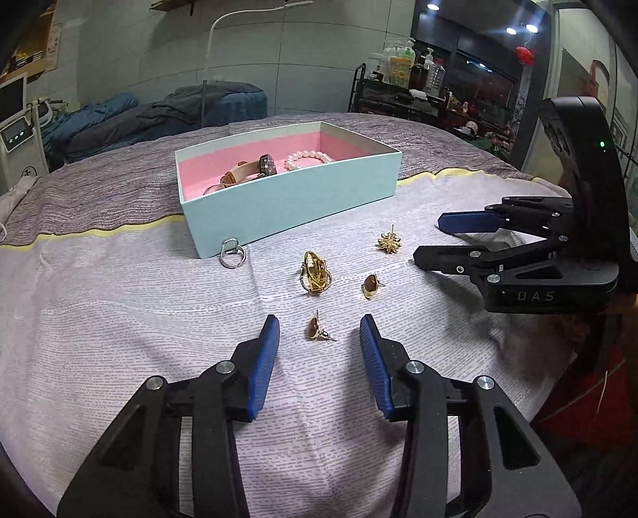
The spot at pixel column 354, row 252 — depth (millimeters)?
174 millimeters
How much farther from the camera is the spot at pixel column 332, row 281 than the spot at pixel column 313, row 381 (millimeters)?
52 millimeters
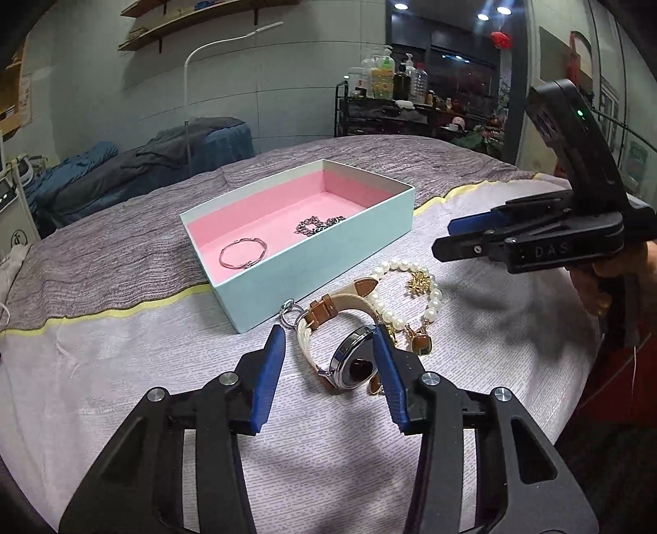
The spot at pixel column 429, row 240 — depth (millimeters)?
237 millimeters
How much farther from the camera is the spot at pixel column 429, row 277 than the spot at pixel column 246, row 401 (millimeters)?
126 millimeters
